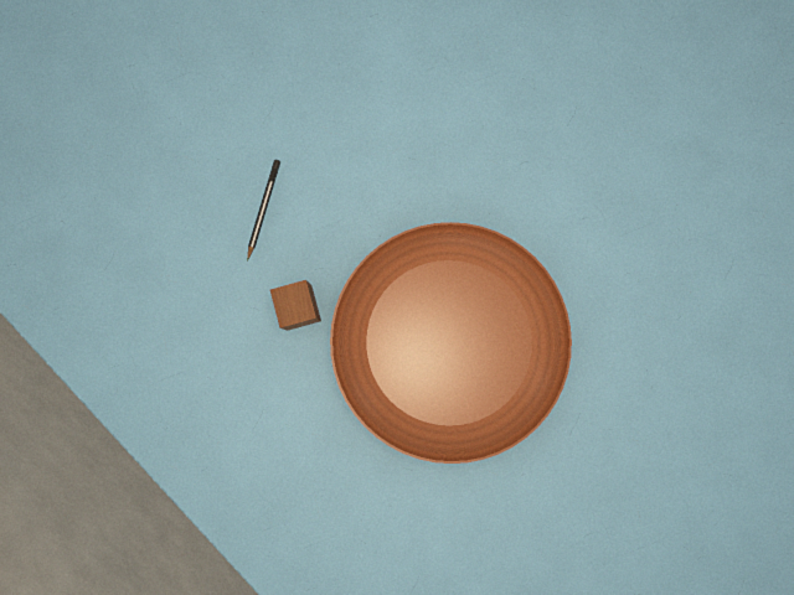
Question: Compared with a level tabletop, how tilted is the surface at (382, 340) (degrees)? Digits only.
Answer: 0

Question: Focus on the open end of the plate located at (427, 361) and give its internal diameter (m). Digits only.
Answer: 0.229

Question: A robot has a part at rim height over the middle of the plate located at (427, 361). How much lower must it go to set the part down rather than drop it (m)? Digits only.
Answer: 0.027

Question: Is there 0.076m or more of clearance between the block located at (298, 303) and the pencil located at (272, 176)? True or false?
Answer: false

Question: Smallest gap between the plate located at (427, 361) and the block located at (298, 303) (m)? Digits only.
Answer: 0.014

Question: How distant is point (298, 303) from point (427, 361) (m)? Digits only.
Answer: 0.142

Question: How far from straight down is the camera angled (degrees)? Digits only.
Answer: 6

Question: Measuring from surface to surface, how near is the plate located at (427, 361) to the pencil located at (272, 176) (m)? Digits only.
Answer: 0.105

